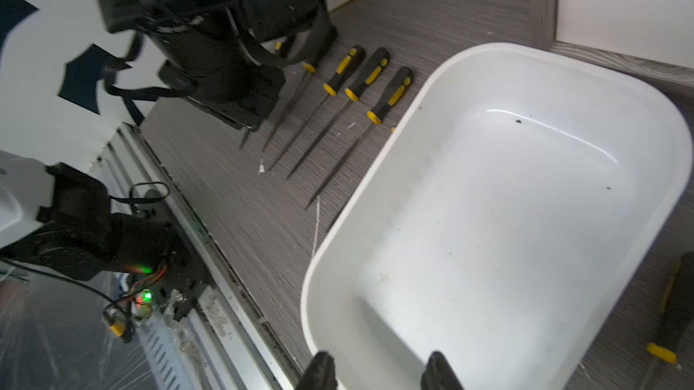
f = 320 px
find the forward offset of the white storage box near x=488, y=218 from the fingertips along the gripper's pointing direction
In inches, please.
5.9 inches
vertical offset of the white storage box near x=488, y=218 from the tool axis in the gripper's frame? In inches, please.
down 1.8 inches
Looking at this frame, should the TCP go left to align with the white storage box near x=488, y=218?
no
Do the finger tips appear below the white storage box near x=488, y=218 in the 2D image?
yes
